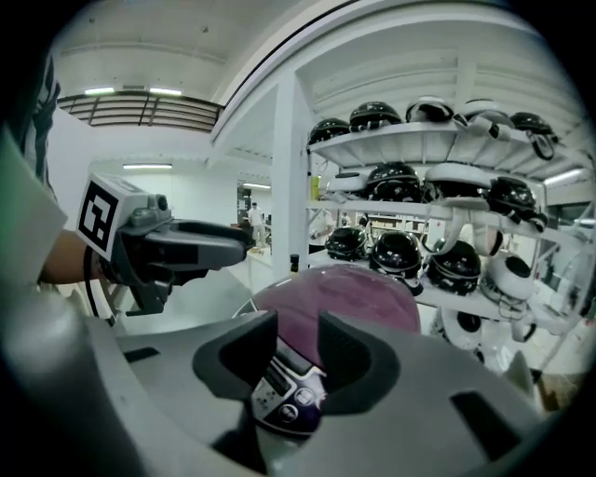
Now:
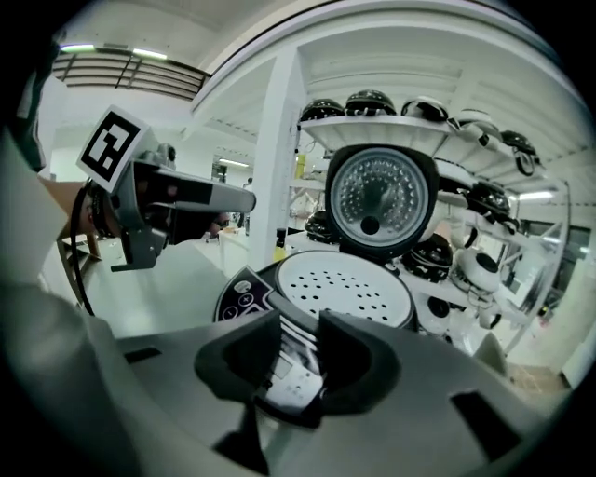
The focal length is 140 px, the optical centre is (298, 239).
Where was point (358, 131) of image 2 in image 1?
[366, 145]
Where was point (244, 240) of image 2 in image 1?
[269, 260]
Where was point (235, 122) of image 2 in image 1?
[253, 148]
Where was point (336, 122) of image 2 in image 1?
[343, 140]
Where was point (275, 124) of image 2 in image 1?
[286, 150]
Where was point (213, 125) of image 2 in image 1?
[233, 153]
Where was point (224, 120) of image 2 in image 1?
[243, 148]
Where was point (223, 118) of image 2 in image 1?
[241, 146]
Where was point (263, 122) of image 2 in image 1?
[275, 150]
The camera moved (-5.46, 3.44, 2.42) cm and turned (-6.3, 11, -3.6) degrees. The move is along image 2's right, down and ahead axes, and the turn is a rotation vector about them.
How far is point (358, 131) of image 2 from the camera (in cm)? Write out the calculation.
Same point in image 1: (366, 145)
Lens distortion: too large to triangulate
Estimated depth ≈ 76.2 cm
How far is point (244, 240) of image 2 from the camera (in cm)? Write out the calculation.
Same point in image 1: (269, 260)
Lens distortion: small
With the camera's turn undone = (269, 260) rotated by (6.3, -11, 3.6) degrees = (239, 242)
Parallax in x = 239 − 244 = -5 px, too small to triangulate
Estimated depth ≈ 165.0 cm
